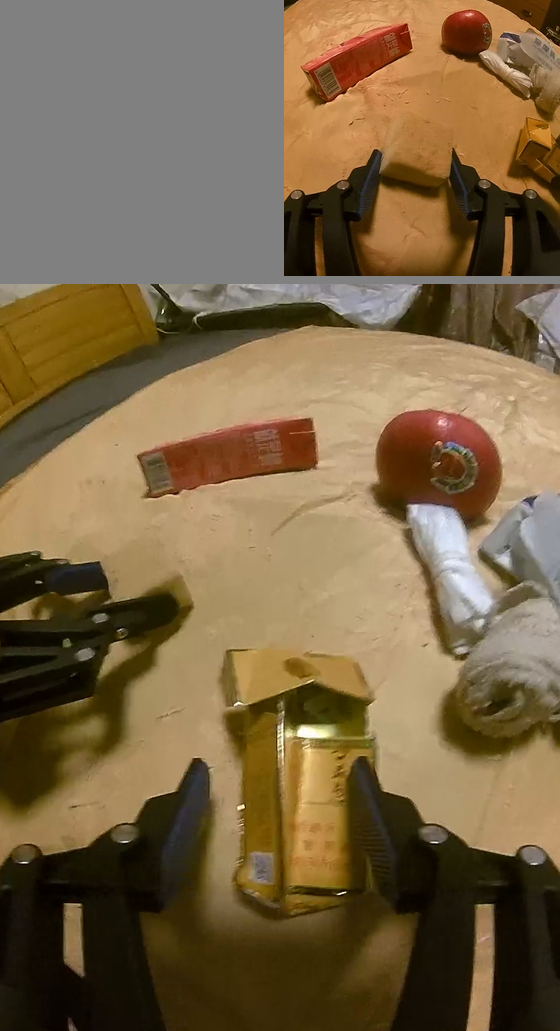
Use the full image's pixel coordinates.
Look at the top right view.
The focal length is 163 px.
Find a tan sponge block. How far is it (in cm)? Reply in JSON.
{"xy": [418, 149], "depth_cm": 9.3}
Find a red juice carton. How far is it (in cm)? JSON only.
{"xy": [360, 58], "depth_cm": 15.2}
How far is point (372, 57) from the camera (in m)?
0.162
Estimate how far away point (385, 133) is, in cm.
12.7
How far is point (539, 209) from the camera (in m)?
0.045
